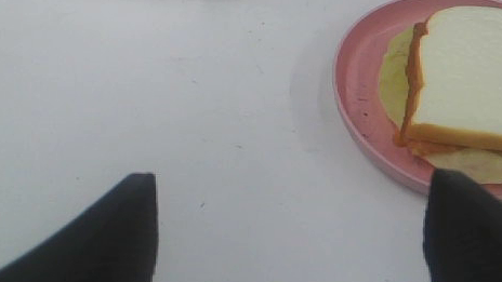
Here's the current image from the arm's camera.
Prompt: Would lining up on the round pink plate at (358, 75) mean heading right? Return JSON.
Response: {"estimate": true}

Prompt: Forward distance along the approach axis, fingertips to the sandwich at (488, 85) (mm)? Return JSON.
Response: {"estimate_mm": 261}

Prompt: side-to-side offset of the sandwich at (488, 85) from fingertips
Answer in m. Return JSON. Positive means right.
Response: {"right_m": 0.149}

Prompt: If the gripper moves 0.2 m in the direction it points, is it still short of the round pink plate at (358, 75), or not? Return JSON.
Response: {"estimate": true}

